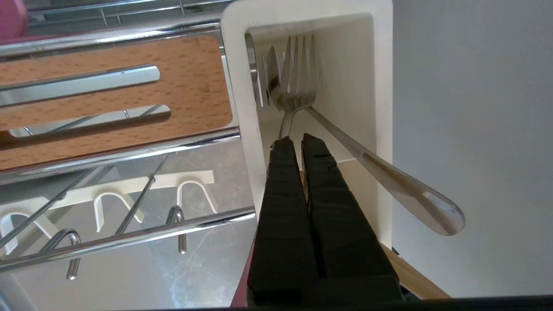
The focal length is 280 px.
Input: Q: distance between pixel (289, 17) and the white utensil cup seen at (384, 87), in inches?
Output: 2.3in
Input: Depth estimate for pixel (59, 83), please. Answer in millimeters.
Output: Roughly 134mm.
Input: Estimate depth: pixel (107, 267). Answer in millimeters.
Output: Roughly 491mm.
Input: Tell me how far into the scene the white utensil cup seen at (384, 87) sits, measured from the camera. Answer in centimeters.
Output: I'd estimate 13.9cm.
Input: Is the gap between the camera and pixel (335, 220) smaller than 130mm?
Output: Yep
